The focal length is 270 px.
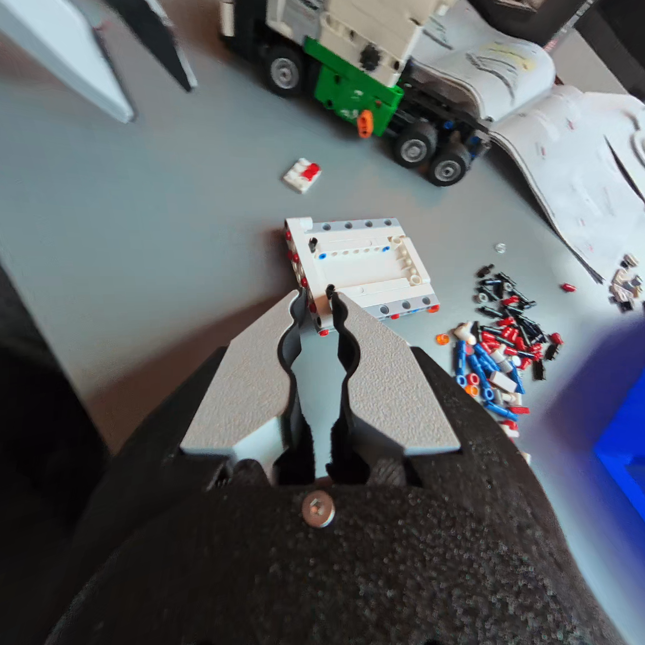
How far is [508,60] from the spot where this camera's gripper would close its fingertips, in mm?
349

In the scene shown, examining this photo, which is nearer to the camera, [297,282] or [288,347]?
[288,347]

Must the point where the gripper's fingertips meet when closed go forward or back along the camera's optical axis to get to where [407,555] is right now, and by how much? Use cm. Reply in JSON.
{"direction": "back", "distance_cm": 10.8}

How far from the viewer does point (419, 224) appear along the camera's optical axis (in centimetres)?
21.3

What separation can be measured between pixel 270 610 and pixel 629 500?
0.291 metres

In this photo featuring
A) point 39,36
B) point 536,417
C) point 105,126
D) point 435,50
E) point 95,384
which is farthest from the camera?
point 435,50

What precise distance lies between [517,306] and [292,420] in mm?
221

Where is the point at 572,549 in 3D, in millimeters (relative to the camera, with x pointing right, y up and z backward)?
(159, -144, -171)

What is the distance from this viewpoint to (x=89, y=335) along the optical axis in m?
0.130

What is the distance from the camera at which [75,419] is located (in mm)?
134

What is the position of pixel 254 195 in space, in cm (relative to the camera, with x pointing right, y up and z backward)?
(-4.5, 8.4, -17.7)

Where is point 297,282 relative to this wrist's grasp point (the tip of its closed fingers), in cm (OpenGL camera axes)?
(-1.5, 1.0, -1.7)

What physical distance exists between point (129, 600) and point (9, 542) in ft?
0.535

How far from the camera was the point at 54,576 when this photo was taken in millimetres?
134

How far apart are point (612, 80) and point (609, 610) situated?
0.655m

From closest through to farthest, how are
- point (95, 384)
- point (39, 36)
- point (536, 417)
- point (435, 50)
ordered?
point (39, 36)
point (95, 384)
point (536, 417)
point (435, 50)

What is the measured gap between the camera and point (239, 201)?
173mm

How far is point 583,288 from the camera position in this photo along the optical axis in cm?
25.1

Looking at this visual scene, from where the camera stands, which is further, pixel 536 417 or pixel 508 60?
pixel 508 60

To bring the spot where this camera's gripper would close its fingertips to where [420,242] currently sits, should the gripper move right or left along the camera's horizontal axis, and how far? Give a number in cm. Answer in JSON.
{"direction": "right", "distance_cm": 7.6}

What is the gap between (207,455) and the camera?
6.3 centimetres

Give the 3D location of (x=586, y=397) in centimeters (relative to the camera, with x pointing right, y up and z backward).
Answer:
(20.8, -5.9, -21.3)

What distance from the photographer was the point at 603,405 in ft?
0.707

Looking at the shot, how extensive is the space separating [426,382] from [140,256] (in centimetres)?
15.5

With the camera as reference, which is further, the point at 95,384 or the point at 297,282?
the point at 297,282

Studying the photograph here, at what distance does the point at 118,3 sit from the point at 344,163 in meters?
0.140

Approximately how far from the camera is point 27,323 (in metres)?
0.134
